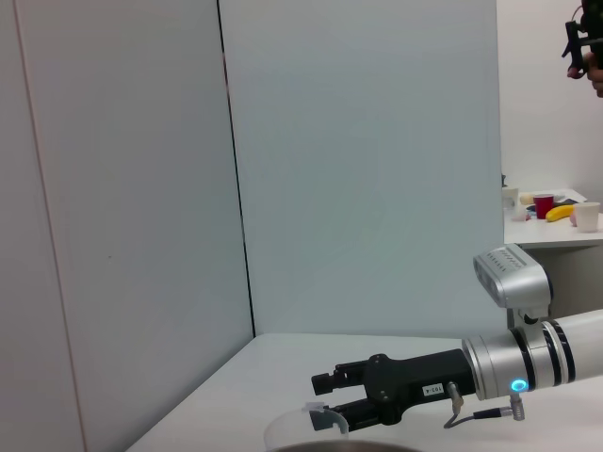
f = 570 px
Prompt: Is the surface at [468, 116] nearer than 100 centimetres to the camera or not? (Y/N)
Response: Y

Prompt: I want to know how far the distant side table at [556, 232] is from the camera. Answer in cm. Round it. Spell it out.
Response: one hundred seventy-eight centimetres

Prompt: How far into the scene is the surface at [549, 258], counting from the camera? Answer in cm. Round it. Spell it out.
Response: one hundred seventy-four centimetres

